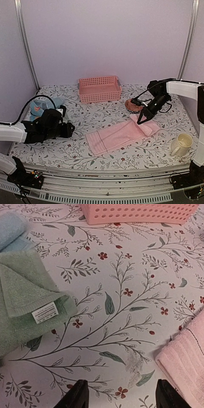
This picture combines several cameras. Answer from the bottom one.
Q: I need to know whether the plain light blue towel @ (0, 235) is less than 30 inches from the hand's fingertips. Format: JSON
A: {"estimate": true}
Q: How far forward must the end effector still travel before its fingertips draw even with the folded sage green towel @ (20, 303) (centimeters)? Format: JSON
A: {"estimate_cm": 8.3}
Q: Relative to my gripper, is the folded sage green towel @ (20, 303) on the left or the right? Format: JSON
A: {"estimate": "left"}
